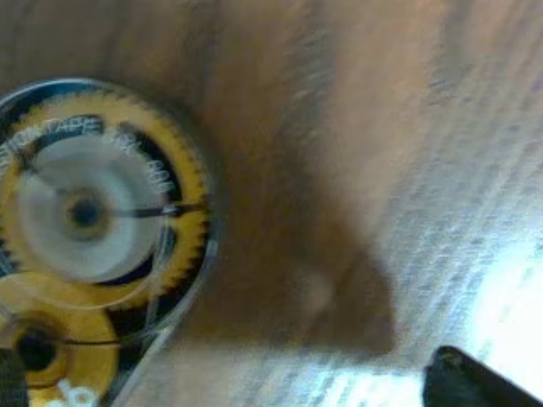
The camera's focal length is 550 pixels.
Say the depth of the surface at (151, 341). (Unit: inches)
~3.9in.
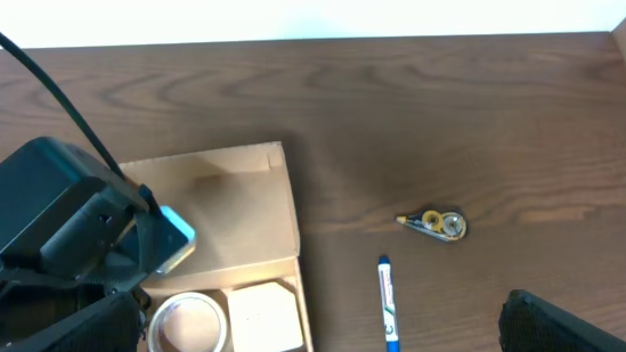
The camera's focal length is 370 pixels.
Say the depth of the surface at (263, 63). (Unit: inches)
~24.6in.
